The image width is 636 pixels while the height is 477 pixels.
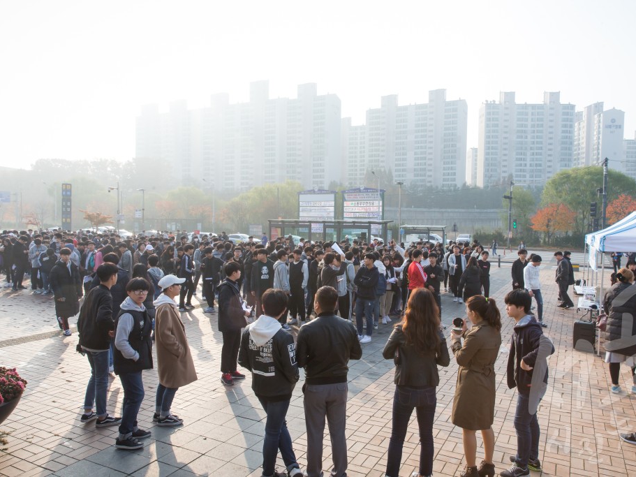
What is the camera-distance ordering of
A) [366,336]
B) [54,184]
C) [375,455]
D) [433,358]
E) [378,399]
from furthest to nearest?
[54,184]
[366,336]
[378,399]
[375,455]
[433,358]

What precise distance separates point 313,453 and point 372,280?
519cm

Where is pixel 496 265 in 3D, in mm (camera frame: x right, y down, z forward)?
(11647, 1785, 29280)

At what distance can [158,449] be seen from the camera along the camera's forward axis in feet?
15.5

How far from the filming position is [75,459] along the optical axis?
14.8 feet

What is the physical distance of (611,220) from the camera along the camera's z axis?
48096 millimetres

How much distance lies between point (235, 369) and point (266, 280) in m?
3.17

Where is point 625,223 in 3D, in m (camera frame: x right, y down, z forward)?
(7.69, -0.38, 11.10)

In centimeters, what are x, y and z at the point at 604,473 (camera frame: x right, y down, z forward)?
(271, 223, 420)

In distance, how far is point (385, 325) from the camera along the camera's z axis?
1102 cm

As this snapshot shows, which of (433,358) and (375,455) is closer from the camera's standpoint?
(433,358)

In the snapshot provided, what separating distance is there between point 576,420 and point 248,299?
700cm

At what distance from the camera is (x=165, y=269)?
41.5 ft

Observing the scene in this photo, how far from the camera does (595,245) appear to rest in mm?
9416

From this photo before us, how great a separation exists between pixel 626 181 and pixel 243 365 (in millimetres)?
58276

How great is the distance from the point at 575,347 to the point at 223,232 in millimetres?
20175

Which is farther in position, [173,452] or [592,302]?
[592,302]

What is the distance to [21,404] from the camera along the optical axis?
593 cm

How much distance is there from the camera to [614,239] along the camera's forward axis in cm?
822

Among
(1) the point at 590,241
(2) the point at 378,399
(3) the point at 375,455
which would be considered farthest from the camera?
(1) the point at 590,241

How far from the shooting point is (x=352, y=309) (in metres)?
11.6

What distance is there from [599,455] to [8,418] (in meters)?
6.62

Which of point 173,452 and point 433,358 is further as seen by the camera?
point 173,452
